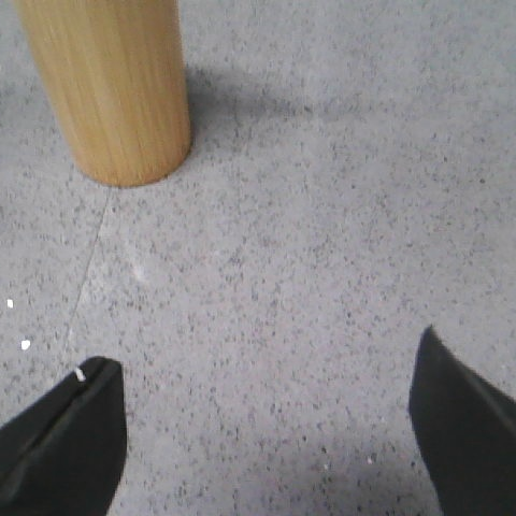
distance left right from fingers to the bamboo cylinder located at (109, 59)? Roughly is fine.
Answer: left by 8 centimetres
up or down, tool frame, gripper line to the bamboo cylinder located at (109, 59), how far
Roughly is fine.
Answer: up by 6 centimetres
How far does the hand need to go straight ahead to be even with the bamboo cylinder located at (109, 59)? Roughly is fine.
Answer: 18 centimetres
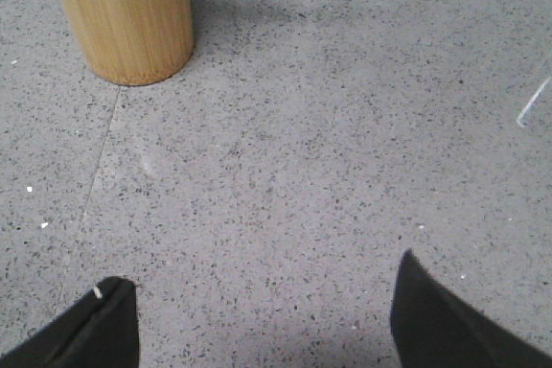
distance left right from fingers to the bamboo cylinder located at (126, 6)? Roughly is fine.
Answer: left by 8 centimetres
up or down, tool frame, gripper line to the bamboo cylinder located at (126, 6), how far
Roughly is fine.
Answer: up by 7 centimetres
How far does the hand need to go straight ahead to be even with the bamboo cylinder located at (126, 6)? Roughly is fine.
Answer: 19 centimetres
